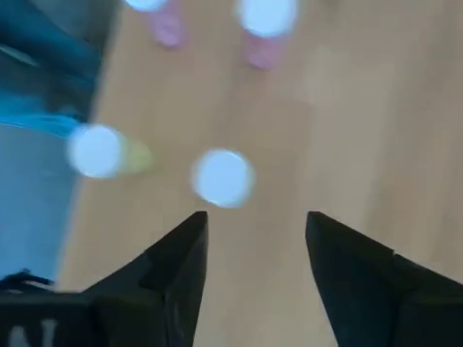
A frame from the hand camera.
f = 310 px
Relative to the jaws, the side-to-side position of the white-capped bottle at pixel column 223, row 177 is 0.4 in to the left.
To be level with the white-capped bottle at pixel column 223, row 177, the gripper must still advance 1.7 in.
